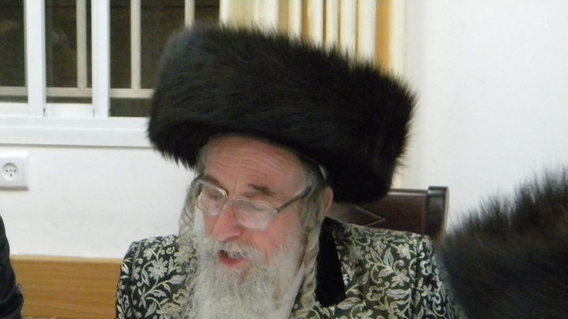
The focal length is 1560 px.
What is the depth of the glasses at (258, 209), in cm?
226.9
